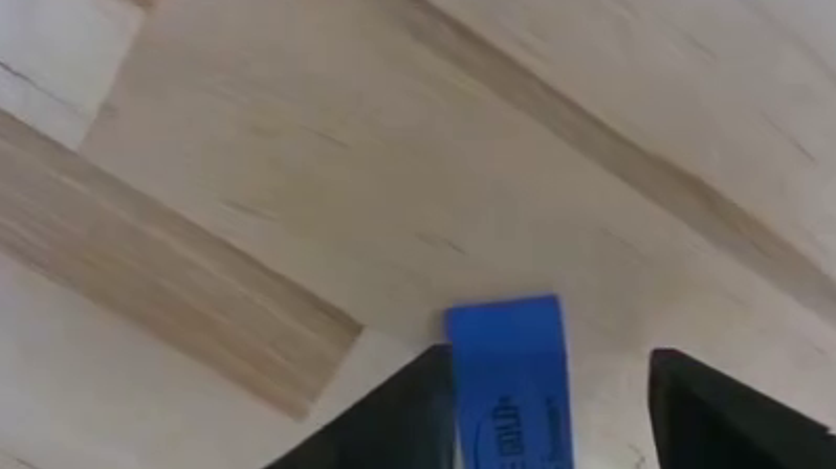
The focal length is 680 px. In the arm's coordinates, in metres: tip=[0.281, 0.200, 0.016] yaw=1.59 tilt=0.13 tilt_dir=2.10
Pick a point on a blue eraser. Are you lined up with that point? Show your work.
Blue eraser: pixel (508, 333)
Where the gripper would land: (551, 365)
Error right in the image: about -0.007 m
Error up in the image: about 0.005 m
Image right, in the arm's axes = (cos(yaw), sin(yaw)) = (cos(1.59), sin(1.59)) = (-0.019, 1.000)
Image up, in the arm's axes = (-sin(yaw), cos(yaw)) = (-1.000, -0.019)
Move = error right * image right + error up * image up = -0.007 * (-0.019, 1.000) + 0.005 * (-1.000, -0.019) = (-0.005, -0.007) m
Target = tip + move = (0.281, 0.200) + (-0.005, -0.007) = (0.276, 0.193) m
Distance to move = sqrt((-0.005)^2 + (-0.007)^2) = 0.009 m
Lined up (within 0.02 m)? 0.009 < 0.02, so yes
